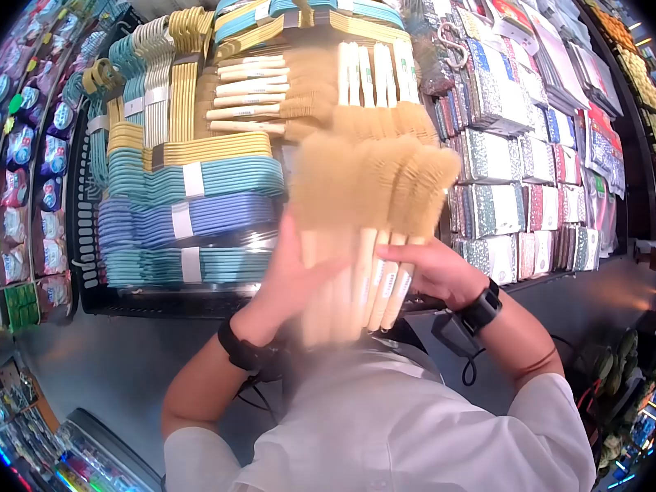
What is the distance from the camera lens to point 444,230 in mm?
463

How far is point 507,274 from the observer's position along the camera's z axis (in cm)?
37.2

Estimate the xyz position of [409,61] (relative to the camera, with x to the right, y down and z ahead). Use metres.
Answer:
(0.160, -0.359, 0.376)

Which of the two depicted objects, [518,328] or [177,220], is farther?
[177,220]

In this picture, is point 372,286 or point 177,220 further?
point 177,220

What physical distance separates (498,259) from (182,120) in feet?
2.10

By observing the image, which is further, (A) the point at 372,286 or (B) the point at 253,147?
(B) the point at 253,147

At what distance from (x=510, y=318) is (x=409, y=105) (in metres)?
0.38

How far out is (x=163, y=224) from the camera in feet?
1.14

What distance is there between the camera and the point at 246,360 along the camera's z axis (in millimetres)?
247

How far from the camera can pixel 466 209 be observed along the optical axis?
404mm

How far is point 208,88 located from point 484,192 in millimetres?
560

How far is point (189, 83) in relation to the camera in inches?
14.32

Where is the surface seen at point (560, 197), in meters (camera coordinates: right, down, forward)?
(0.482, -0.101, 0.346)

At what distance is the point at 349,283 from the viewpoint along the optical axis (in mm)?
289

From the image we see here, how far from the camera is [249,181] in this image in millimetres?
402

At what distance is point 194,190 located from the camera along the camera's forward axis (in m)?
0.36

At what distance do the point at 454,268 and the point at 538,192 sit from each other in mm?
284

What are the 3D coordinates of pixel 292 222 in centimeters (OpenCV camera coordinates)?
(-3.8, -2.5, 26.9)

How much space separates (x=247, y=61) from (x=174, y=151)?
0.24m

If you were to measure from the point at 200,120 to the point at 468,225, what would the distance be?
1.792ft
